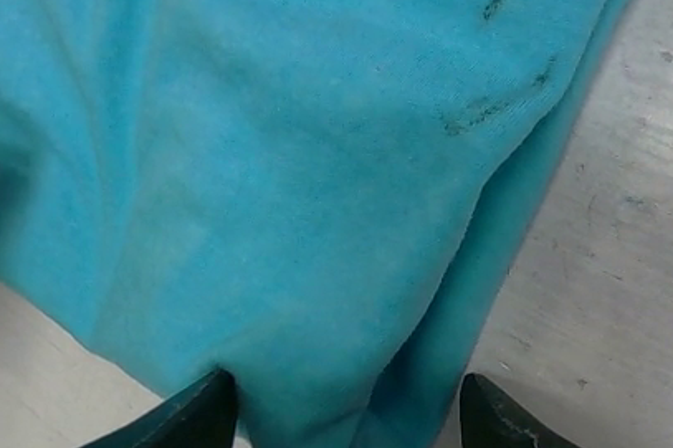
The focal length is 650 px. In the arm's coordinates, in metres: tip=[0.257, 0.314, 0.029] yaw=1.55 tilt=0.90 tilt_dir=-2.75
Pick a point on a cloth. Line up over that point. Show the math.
Cloth: pixel (272, 131)
Where the gripper would land: (346, 390)
Error right in the image ≈ -0.011 m
Error up in the image ≈ 0.058 m
Image right, in the arm's axes = (cos(yaw), sin(yaw)) = (cos(1.55), sin(1.55)) = (0.021, 1.000)
Image up, in the arm's axes = (-sin(yaw), cos(yaw)) = (-1.000, 0.021)
Move = error right * image right + error up * image up = -0.011 * (0.021, 1.000) + 0.058 * (-1.000, 0.021) = (-0.058, -0.010) m
Goal = tip + move = (0.257, 0.314) + (-0.058, -0.010) = (0.199, 0.304) m
Distance to move = sqrt((-0.058)^2 + (-0.010)^2) = 0.059 m
Lined up before the move (within 0.02 m)? 0.059 >= 0.02, so no
